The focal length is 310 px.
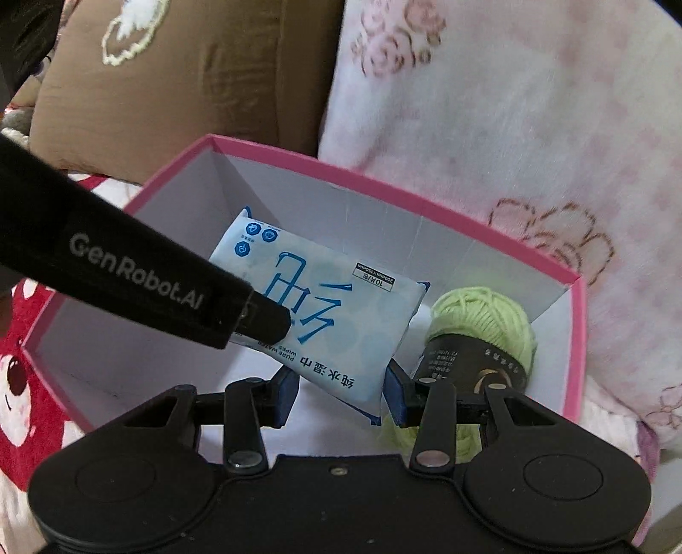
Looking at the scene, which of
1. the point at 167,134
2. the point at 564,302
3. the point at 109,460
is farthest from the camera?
the point at 167,134

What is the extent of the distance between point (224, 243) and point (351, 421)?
139mm

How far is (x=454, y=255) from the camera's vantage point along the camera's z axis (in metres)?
0.201

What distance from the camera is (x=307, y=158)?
0.192 metres

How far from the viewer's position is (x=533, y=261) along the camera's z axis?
172 millimetres

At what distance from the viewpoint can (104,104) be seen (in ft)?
0.769

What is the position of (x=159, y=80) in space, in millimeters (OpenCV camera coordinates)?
(-157, -186, 196)

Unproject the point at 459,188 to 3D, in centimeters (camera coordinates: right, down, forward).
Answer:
(7.7, -6.9, 18.8)

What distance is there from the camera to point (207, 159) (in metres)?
0.216

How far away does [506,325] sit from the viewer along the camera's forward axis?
0.179 metres

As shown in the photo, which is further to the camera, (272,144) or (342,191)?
(272,144)

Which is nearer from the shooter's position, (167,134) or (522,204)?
(522,204)

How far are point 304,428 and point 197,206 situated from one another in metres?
0.188

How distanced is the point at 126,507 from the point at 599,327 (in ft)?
0.918

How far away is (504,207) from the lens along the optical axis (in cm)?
18.0

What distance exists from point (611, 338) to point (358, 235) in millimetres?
221

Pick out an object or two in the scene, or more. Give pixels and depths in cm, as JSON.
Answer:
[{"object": "pack", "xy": [341, 307], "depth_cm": 14.0}]

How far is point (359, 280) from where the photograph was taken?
0.145 meters
